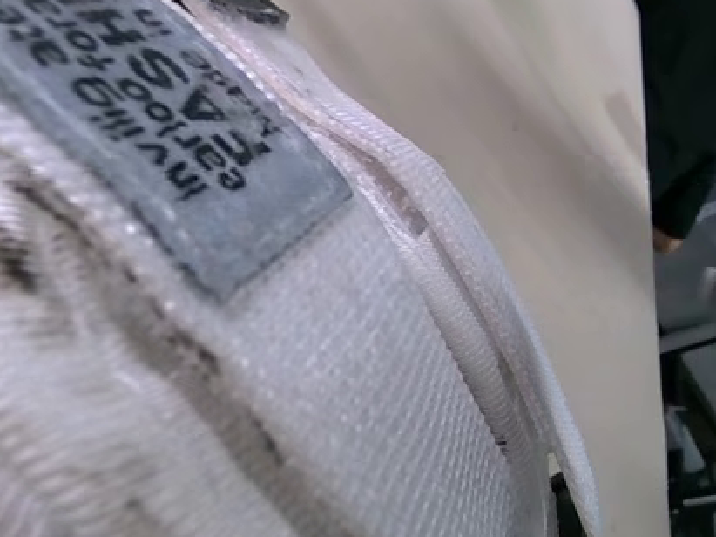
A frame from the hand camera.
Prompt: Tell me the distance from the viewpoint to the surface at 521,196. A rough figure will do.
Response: 0.27 m

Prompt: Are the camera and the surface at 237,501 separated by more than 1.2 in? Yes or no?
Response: yes

